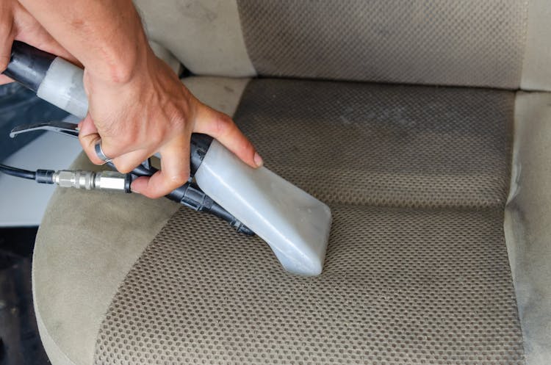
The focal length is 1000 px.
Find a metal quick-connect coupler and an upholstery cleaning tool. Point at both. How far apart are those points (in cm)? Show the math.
Metal quick-connect coupler: at (93, 180), depth: about 93.3 cm
Upholstery cleaning tool: at (209, 170), depth: about 85.6 cm
Difference in the image plane: about 11.4 cm
Depth difference = 93.3 - 85.6 = 7.7 cm
Distance = sqrt(difference in the image plane^2 + depth difference^2) = sqrt(11.4^2 + 7.7^2) = 13.8 cm
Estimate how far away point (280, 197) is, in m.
0.897
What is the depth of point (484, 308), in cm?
85.2
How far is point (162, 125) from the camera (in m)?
0.783
